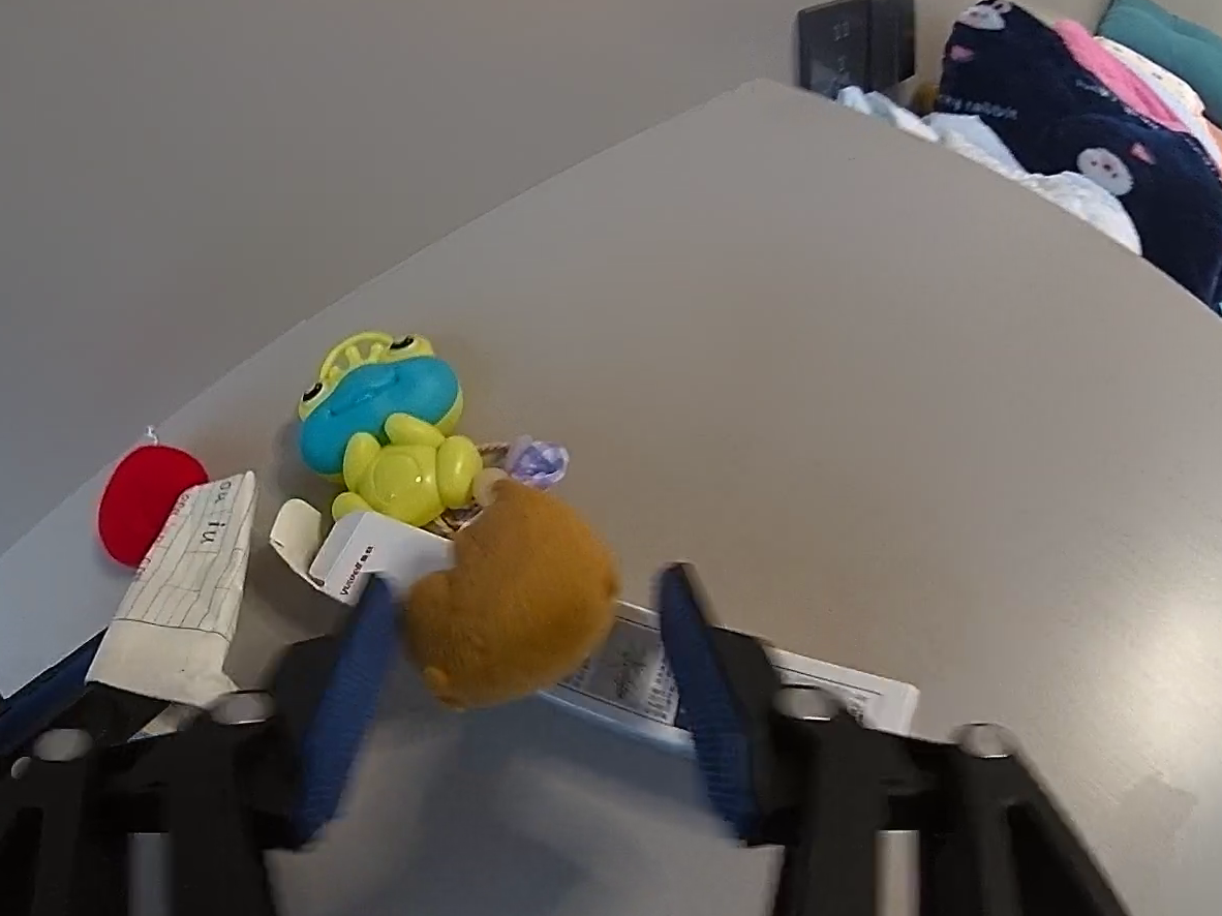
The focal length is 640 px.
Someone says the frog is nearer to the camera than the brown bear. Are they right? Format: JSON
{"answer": "no"}

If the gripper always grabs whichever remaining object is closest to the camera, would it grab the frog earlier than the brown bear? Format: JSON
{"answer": "no"}

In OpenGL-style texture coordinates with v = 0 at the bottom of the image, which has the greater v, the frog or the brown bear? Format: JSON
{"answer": "the frog"}

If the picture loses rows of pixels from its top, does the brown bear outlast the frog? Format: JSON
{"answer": "yes"}

